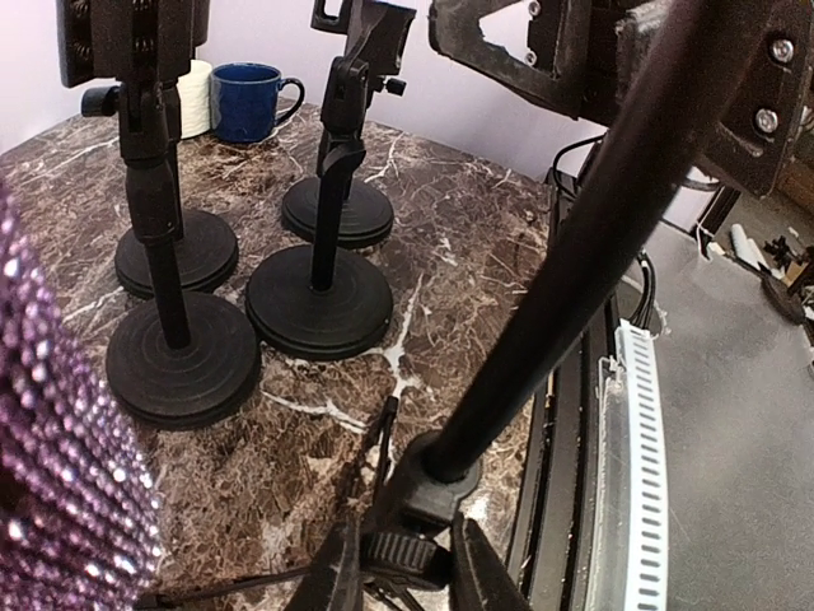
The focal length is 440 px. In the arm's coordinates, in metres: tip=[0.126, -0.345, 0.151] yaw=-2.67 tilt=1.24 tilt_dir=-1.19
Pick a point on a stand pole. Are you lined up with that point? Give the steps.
Stand pole: at (645, 158)
Spot straight below the gripper: (335, 605)
Offset right in the picture ~ 0.009 m
Offset up in the picture ~ 0.019 m
Picture right, in the arm's axes = (cos(yaw), sin(yaw)) = (cos(-2.67), sin(-2.67)) = (-0.891, -0.454)
Picture up, in the arm's axes = (-sin(yaw), cos(yaw)) = (0.454, -0.891)
Move = offset right * picture right + offset up * picture up = 0.009 * (-0.891, -0.454) + 0.019 * (0.454, -0.891) = (0.001, -0.021) m
Target = tip + move = (0.126, -0.345) + (0.001, -0.021) = (0.127, -0.366) m
Distance to move = sqrt(0.001**2 + (-0.021)**2) = 0.021 m
Lined up (within 0.02 m)? 0.021 >= 0.02, so no
